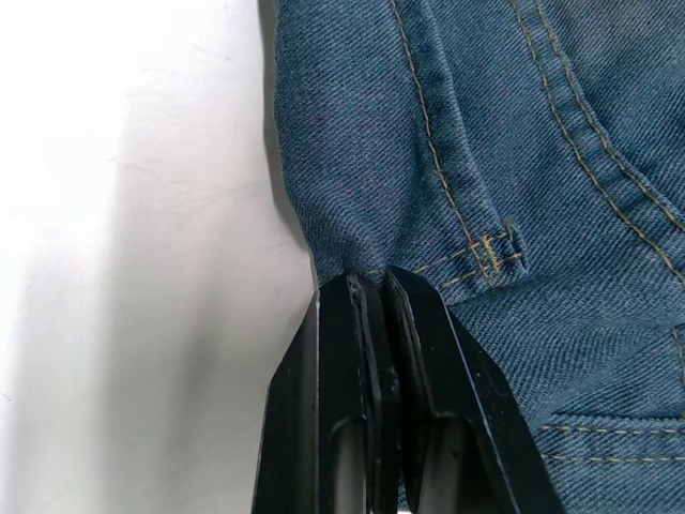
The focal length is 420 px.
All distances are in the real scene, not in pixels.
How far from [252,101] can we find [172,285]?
0.179 ft

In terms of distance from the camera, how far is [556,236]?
9.7cm

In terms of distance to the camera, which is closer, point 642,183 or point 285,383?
point 285,383

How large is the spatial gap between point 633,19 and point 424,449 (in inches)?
4.89

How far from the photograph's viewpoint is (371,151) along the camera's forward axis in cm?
9.7

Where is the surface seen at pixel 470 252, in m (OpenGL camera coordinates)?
(0.030, 0.001, -0.095)

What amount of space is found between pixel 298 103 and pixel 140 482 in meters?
0.094

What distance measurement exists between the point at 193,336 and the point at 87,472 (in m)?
0.037

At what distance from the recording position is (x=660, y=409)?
0.317ft

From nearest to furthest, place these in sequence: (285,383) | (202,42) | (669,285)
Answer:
1. (285,383)
2. (669,285)
3. (202,42)

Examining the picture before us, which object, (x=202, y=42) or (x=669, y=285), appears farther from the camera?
(x=202, y=42)

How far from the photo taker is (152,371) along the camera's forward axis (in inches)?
3.90

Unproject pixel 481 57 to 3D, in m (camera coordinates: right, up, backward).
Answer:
(0.037, 0.052, -0.109)

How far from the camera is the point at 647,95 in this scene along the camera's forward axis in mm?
105

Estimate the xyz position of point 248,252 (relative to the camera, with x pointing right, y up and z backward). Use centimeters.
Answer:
(-2.3, 0.1, -10.9)

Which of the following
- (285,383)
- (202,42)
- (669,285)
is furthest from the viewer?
(202,42)

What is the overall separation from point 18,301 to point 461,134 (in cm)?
11.2

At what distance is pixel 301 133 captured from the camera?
97 mm

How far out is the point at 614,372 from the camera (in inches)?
3.81

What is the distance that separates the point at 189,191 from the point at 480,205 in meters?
0.072

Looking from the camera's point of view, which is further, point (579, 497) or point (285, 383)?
point (579, 497)

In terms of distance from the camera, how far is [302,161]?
0.319 feet

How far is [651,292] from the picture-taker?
8.8cm
